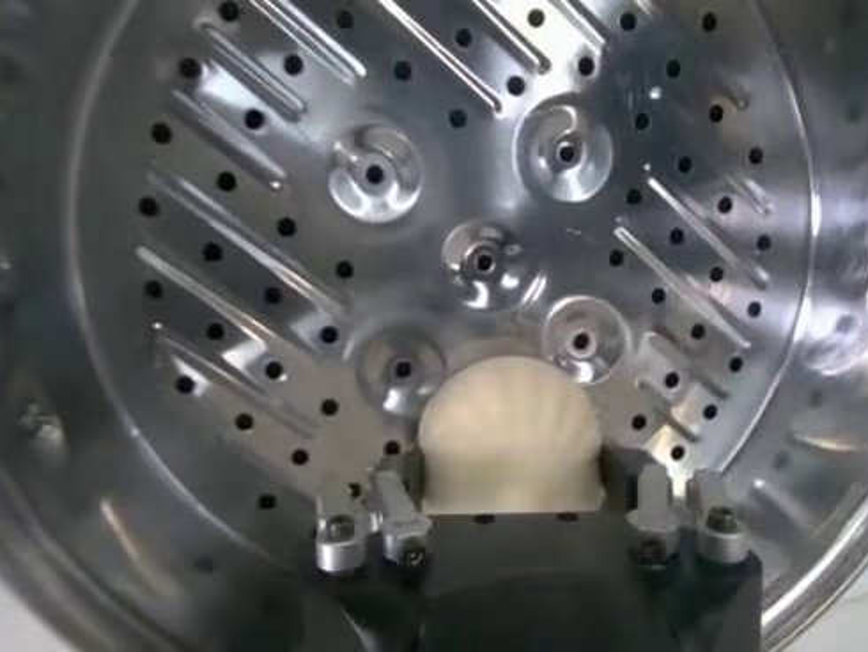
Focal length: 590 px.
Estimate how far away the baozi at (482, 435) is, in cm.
22.3
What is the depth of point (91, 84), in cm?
17.9
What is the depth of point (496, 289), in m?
0.230
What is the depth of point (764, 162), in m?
0.240
